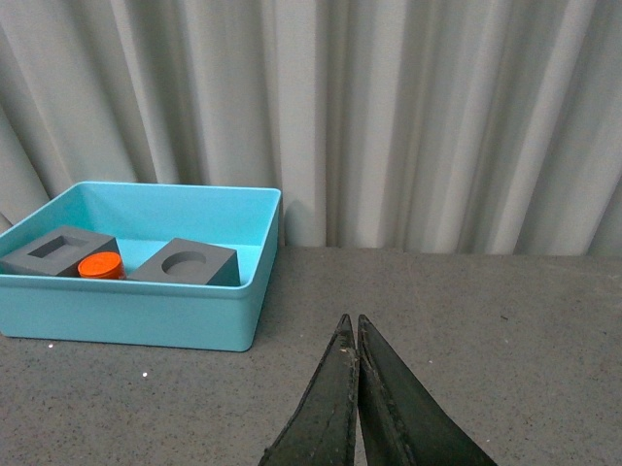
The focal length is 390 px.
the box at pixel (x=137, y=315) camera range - 409 millimeters
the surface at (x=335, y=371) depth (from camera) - 76 millimeters
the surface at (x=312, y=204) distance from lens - 596 millimeters
